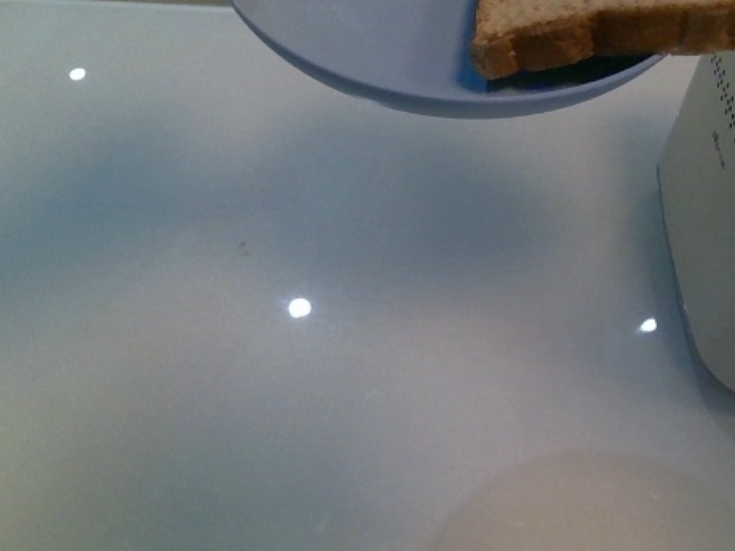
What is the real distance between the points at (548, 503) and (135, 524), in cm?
26.1
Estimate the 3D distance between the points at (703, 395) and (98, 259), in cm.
48.2
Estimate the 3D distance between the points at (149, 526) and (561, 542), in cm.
25.5
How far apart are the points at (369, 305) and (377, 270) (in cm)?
4.5
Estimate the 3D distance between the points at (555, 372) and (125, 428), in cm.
31.2
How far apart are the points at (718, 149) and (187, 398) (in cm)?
39.4
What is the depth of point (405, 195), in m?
0.565
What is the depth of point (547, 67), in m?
0.218
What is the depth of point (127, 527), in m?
0.389
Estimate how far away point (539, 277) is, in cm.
49.3
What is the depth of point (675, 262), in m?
0.470
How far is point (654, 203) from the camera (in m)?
0.514
